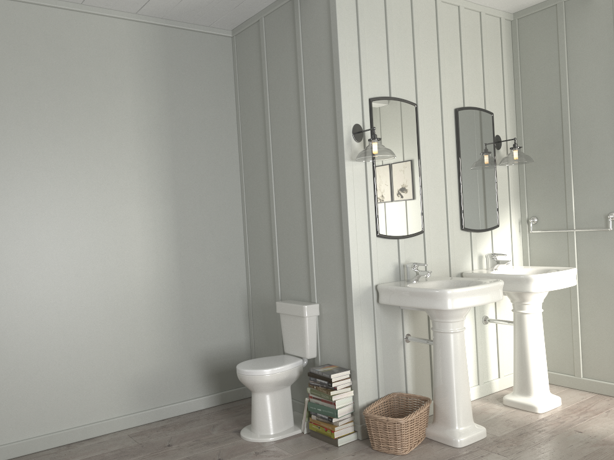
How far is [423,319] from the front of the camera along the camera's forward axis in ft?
11.8

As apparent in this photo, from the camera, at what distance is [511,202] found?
4215 mm

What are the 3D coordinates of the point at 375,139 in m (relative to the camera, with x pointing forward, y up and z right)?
(3.15, 0.51, 0.38)

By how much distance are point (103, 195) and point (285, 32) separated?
1.60 metres

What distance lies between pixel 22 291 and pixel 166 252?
37.7 inches

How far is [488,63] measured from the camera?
162 inches

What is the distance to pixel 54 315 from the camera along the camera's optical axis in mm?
3288

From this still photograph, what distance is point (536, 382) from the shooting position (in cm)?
364

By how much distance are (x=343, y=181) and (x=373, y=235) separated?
0.38m

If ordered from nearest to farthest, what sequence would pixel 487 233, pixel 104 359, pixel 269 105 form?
pixel 104 359 < pixel 269 105 < pixel 487 233

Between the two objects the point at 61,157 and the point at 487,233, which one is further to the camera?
the point at 487,233

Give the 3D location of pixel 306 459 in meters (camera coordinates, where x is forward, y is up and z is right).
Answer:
(2.98, -1.25, -0.01)

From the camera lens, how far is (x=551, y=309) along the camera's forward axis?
13.7 feet

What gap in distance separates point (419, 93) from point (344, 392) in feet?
6.37

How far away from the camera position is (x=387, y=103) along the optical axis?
135 inches

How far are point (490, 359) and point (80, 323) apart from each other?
285cm

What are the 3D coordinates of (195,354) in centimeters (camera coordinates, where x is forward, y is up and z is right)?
(386, -90, -80)

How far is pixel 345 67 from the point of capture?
3241 mm

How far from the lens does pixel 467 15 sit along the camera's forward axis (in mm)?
3979

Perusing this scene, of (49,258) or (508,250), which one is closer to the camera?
(49,258)

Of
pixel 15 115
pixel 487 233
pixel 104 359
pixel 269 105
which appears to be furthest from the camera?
pixel 487 233

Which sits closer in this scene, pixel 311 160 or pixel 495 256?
pixel 311 160

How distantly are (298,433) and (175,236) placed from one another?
1.56m
